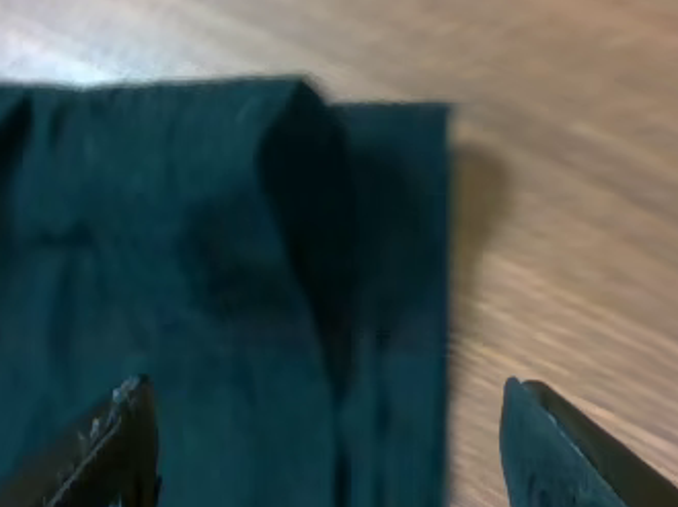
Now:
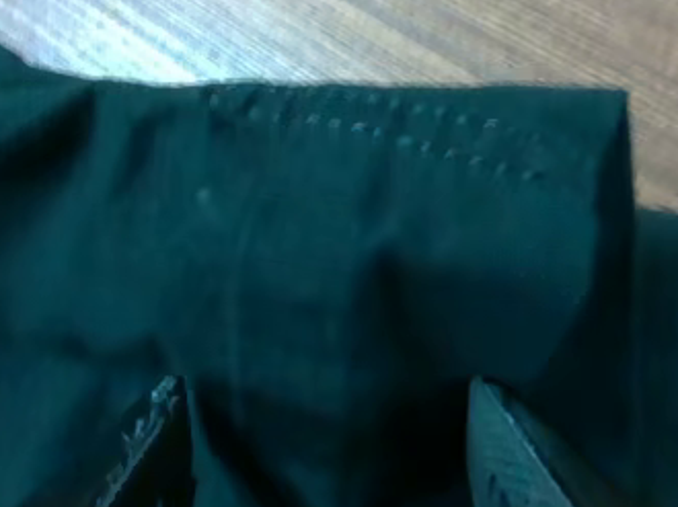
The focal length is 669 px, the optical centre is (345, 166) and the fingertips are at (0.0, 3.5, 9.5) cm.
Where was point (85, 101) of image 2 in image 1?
[24, 102]
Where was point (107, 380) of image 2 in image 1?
[71, 254]
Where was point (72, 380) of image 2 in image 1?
[53, 259]
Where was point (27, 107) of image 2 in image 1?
out of view
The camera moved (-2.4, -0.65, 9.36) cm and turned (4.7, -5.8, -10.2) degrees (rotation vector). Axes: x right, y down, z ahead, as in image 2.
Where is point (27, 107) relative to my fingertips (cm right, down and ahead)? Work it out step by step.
Same point in image 1: out of view, so can't triangulate
Depth ~ 14.7 cm
Right of the camera = (x - centre x) * depth / focal length = (27 - 345) * 14.7 / 669 = -7.0 cm
Down from the camera = (y - centre y) * depth / focal length = (107 - 166) * 14.7 / 669 = -1.3 cm
Offset = (right, down, depth) - fingertips = (-7.0, -1.3, 14.7) - (0.0, 3.5, 9.5) = (-7.0, -4.8, 5.2) cm
Would closing now pinch that exact spot? no
